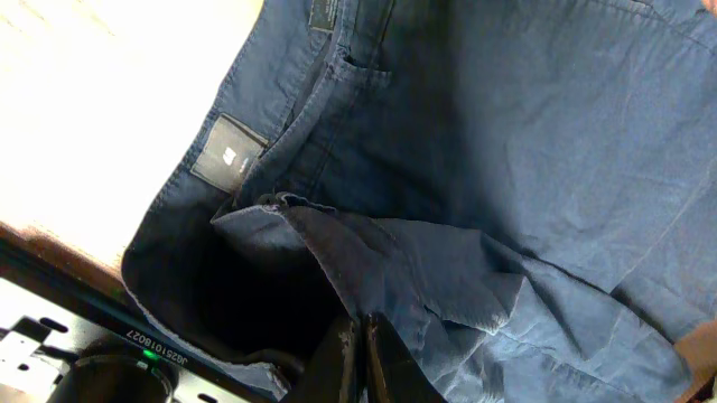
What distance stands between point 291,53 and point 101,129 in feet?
0.375

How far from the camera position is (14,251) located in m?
0.215

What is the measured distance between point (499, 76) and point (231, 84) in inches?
6.37

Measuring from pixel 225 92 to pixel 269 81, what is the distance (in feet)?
0.082

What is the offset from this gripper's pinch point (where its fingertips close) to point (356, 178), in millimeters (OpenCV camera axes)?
(-2, -49, 142)

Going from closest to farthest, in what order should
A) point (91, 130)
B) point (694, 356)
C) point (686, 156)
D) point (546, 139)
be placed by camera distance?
point (91, 130), point (546, 139), point (686, 156), point (694, 356)

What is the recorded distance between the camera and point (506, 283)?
26.2cm

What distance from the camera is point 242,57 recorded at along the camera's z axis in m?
0.197

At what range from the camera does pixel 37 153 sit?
0.200 metres

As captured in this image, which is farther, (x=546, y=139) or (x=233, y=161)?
(x=546, y=139)

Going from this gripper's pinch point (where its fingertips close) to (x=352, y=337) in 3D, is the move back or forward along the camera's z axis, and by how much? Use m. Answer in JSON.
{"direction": "back", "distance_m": 0.019}

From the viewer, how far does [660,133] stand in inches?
10.42

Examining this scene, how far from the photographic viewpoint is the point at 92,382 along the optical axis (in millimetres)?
210

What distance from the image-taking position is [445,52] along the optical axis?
0.713 ft

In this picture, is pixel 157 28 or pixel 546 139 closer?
pixel 157 28

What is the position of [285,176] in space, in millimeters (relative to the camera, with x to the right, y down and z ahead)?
(-47, -16, 222)

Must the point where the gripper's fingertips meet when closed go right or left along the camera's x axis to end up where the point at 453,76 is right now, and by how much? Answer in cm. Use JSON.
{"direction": "right", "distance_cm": 5.8}

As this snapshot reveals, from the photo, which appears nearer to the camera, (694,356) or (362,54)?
(362,54)

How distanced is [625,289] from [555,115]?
0.188 m

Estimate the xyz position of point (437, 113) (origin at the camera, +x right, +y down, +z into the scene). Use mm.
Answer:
(48, -56, 232)

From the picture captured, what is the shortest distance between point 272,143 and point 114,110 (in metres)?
0.086

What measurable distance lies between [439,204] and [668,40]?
185mm

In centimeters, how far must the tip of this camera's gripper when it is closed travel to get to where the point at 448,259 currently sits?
16.5

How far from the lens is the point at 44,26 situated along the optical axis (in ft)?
0.579

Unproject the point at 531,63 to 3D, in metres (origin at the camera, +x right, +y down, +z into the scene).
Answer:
(0.108, -0.088, 0.229)

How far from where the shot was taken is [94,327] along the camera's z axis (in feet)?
0.718

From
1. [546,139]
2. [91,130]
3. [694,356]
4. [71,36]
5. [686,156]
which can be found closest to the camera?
[71,36]
